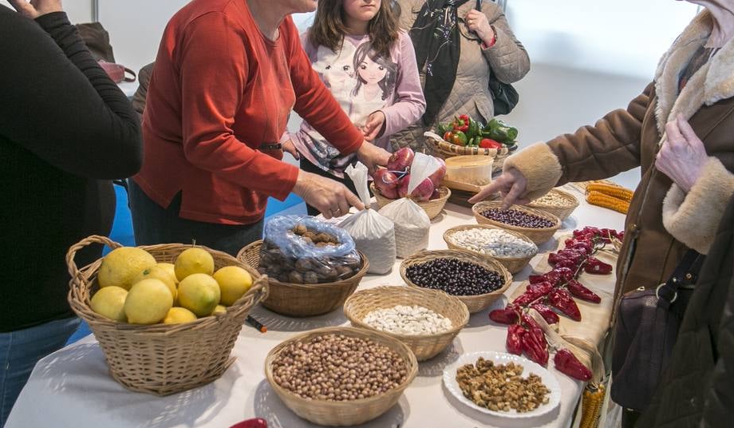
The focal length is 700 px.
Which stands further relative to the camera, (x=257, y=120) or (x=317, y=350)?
(x=257, y=120)

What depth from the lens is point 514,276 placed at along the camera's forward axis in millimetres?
1996

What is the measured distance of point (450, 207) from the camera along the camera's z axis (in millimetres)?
2530

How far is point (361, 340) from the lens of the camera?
4.65 ft

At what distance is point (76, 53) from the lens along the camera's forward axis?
145 cm

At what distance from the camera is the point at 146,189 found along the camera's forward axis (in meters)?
2.02

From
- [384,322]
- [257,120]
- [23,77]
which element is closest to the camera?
[23,77]

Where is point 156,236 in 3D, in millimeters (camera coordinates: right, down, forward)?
(-611, 64, 2067)

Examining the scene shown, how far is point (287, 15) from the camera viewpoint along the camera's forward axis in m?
2.01

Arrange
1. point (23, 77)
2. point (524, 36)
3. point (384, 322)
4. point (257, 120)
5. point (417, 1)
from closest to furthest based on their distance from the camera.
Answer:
1. point (23, 77)
2. point (384, 322)
3. point (257, 120)
4. point (417, 1)
5. point (524, 36)

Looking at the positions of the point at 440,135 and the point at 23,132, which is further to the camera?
the point at 440,135

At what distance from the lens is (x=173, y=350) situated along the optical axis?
1219mm

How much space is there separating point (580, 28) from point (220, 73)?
12.4 feet

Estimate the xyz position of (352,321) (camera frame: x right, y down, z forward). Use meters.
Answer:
(-0.03, 0.22, 1.49)

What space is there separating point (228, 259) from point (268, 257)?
16cm

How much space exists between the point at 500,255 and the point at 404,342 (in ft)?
2.15

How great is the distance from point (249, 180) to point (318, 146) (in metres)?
1.02

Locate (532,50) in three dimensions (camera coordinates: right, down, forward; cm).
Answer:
(122, -121, 507)

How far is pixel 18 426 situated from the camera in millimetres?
1344

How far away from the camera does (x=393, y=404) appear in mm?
1310

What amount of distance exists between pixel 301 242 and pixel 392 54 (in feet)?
5.46

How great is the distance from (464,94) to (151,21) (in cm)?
332

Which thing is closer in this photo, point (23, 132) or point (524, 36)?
point (23, 132)
